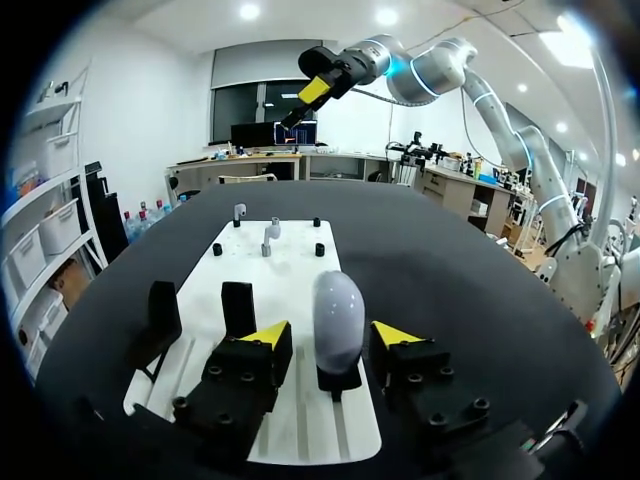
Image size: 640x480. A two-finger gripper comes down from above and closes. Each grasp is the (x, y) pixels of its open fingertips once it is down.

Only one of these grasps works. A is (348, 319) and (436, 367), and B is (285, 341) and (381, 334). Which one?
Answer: B

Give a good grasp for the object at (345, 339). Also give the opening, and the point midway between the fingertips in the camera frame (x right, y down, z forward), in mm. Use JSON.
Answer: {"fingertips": [[290, 342], [378, 339]], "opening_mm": 46, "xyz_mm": [3, 50, 100]}

